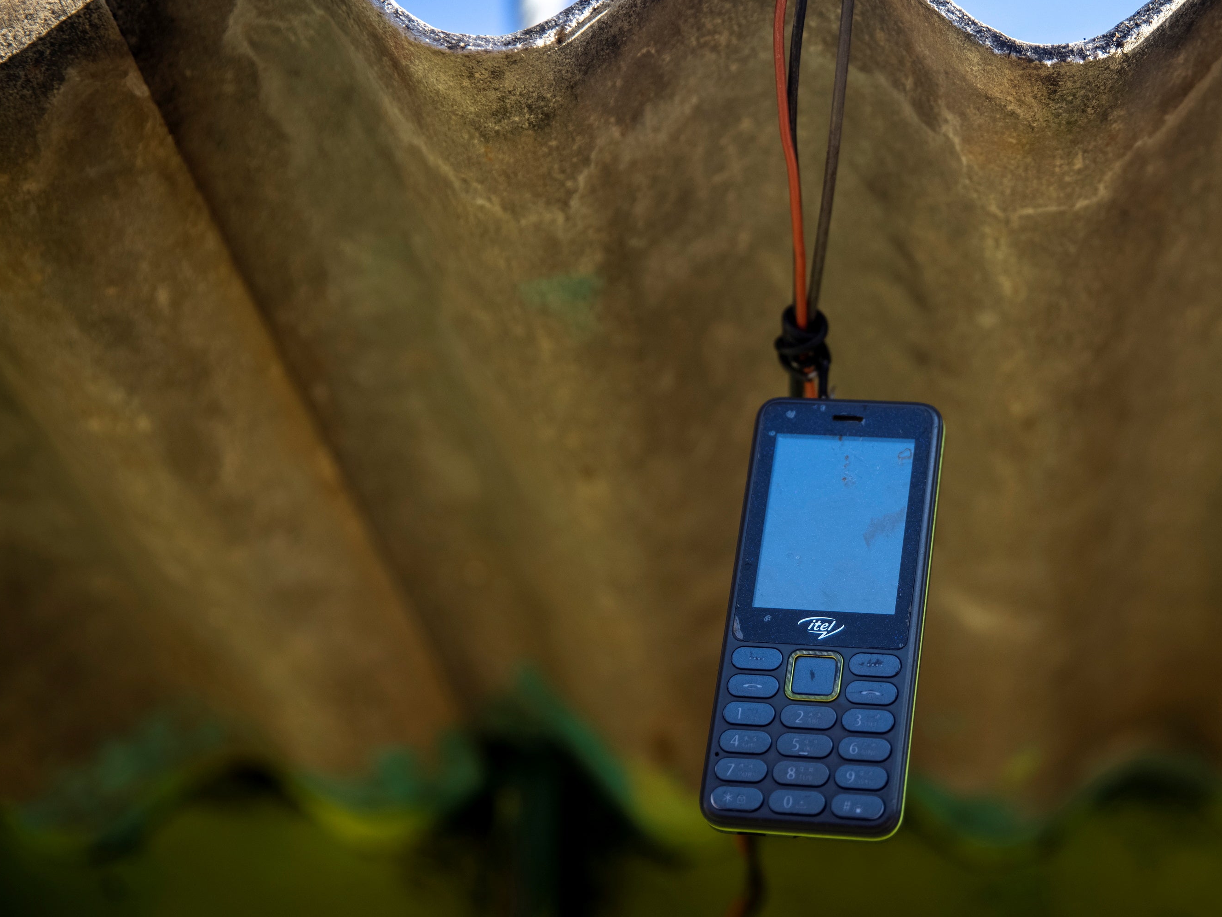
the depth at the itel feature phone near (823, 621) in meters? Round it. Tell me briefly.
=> Somewhere near 0.38 m.
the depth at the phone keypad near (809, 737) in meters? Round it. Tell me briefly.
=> Somewhere near 0.37 m.
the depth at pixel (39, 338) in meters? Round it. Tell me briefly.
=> Somewhere near 0.43 m.
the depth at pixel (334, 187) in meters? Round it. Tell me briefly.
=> Somewhere near 0.46 m.
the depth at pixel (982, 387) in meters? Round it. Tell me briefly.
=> Somewhere near 0.47 m.
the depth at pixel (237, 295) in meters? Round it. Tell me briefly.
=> Somewhere near 0.47 m.
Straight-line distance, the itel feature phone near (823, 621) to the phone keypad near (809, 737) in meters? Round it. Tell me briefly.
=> Close to 0.03 m.
